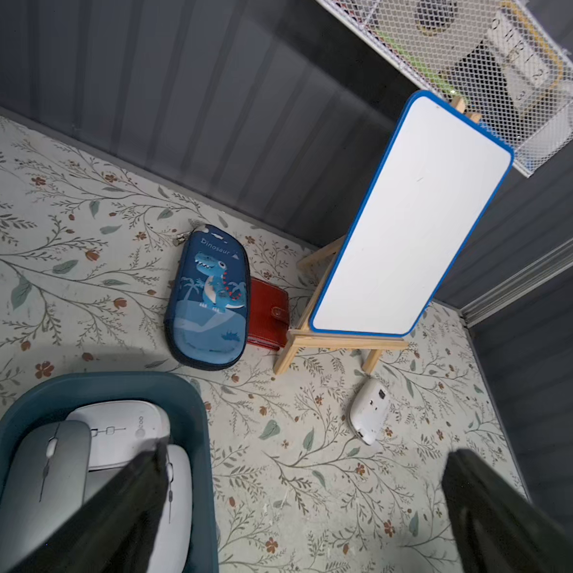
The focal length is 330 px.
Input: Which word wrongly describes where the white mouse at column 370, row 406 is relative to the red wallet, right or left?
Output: left
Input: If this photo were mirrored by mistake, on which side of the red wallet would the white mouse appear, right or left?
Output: left
